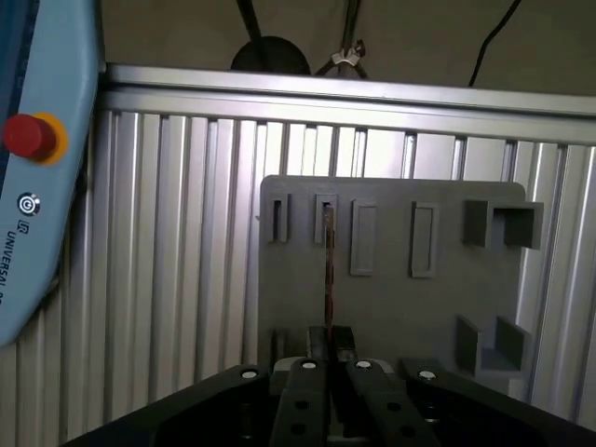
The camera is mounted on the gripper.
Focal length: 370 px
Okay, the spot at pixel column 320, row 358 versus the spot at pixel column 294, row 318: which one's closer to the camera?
the spot at pixel column 320, row 358
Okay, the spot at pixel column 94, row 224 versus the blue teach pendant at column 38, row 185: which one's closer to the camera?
the blue teach pendant at column 38, row 185
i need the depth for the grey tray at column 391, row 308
29.4 cm
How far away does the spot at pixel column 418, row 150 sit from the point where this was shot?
29.0 cm
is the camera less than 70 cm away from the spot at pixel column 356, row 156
yep
